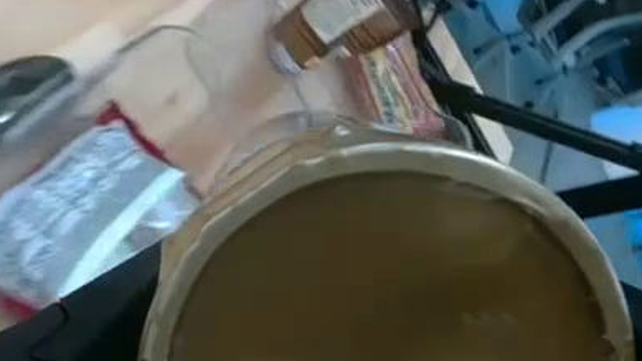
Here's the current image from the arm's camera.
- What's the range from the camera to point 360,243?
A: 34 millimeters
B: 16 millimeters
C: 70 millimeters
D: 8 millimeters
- C
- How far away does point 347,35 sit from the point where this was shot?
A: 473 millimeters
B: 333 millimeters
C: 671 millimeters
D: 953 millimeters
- A
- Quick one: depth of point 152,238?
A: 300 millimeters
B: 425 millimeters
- A
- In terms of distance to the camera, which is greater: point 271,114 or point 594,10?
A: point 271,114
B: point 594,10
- B
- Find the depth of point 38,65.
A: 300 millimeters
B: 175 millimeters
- A
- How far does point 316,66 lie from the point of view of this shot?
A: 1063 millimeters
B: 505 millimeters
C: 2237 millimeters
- B
